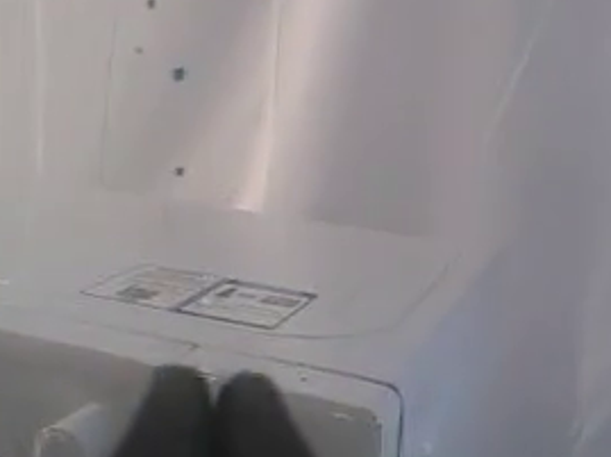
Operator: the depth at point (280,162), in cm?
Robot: 86.2 cm
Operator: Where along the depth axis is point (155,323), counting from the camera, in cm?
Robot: 45.7 cm
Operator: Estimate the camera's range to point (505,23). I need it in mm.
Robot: 797 mm
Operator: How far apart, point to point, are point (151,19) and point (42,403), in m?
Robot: 0.496 m
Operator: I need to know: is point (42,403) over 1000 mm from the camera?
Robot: no
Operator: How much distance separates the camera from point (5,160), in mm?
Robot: 940 mm
